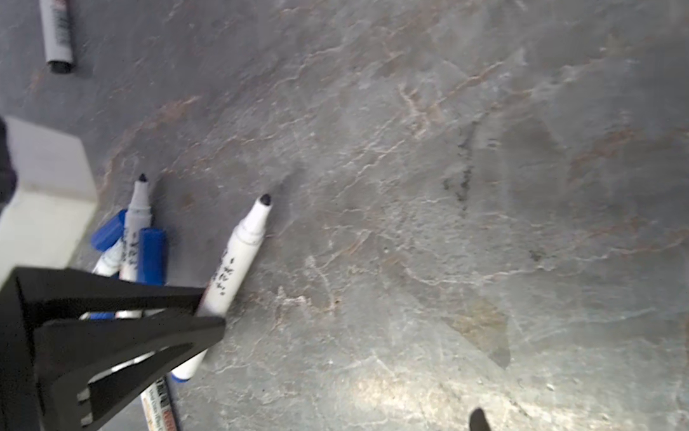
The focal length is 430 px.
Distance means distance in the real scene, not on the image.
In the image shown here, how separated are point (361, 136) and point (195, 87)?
0.11 metres

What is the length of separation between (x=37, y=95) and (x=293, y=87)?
25.1 cm

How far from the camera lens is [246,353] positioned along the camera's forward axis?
0.785 ft

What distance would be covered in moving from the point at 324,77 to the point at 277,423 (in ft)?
0.55

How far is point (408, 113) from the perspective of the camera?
0.576ft

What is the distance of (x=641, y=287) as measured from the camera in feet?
0.43

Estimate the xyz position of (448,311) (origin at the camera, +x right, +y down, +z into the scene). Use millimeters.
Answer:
(43, 37, 171)

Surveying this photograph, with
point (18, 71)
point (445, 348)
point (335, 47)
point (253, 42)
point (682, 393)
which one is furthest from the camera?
point (18, 71)

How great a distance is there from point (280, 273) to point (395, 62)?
0.11 meters

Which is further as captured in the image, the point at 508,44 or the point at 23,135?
the point at 508,44

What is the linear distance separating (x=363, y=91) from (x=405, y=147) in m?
0.03

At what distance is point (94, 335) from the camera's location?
0.597 feet

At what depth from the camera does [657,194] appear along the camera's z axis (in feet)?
0.42

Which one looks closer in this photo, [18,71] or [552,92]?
[552,92]

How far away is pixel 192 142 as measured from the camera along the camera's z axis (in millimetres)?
254

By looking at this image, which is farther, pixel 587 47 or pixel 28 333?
pixel 28 333

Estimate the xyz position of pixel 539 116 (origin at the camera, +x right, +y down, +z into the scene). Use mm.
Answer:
(70, -33, 146)

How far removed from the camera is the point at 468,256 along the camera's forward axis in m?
0.16

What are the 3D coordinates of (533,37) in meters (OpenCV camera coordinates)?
(0.068, -0.059, 0.146)

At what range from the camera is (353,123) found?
0.19 m

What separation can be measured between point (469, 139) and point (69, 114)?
0.30 m

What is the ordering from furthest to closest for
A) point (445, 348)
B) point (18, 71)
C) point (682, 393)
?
point (18, 71), point (445, 348), point (682, 393)

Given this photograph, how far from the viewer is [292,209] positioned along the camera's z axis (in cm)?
21.4
